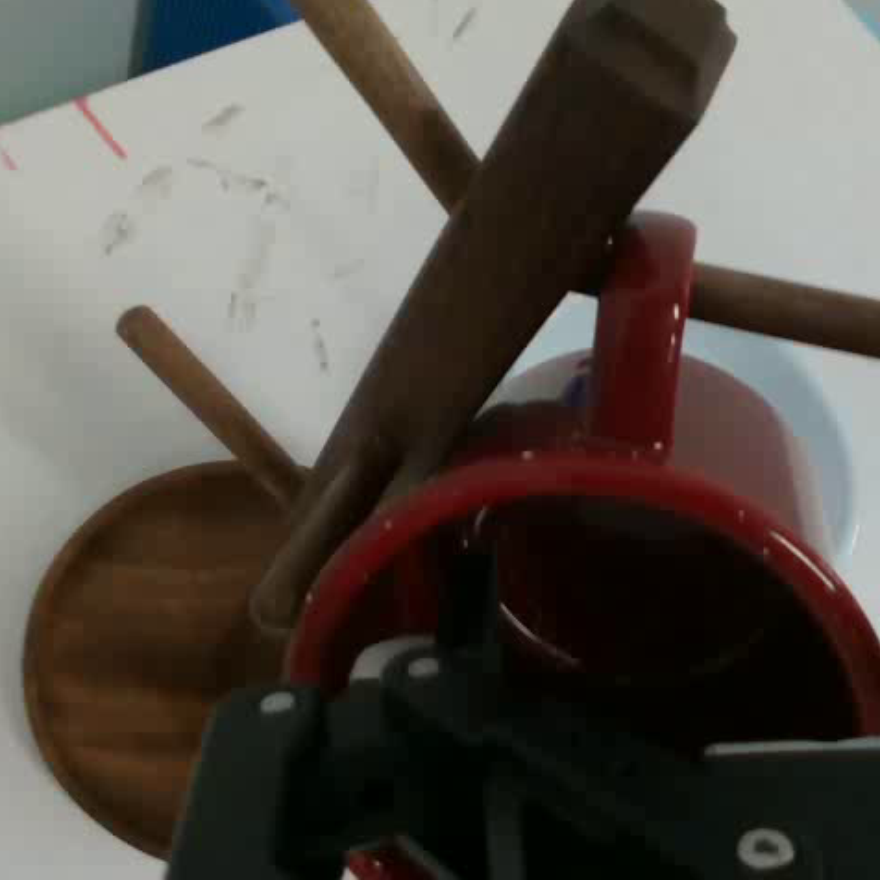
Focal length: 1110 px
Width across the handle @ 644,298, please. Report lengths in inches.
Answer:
0.5 inches
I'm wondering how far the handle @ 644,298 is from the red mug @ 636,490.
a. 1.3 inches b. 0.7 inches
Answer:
a
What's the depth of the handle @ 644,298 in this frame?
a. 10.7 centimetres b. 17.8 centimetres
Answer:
b
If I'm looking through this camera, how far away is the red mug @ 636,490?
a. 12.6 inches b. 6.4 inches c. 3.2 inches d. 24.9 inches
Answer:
b
